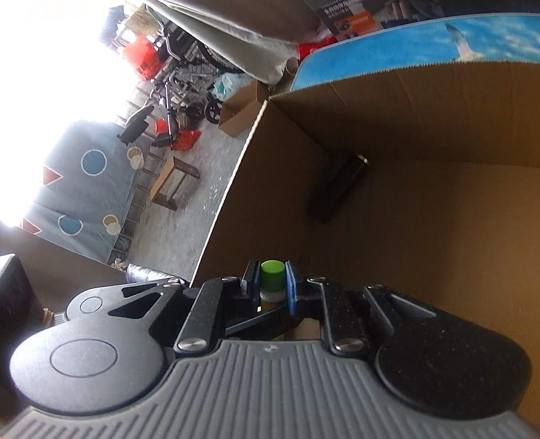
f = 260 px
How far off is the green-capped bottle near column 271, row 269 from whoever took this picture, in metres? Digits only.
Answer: 0.131
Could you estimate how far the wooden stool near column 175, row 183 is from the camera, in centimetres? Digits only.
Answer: 166.9
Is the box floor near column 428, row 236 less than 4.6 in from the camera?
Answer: no
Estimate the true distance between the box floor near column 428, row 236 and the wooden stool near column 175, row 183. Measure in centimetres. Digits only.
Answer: 166.6
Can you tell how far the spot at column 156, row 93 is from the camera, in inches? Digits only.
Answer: 64.0
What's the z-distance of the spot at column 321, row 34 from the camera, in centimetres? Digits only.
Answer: 100.3
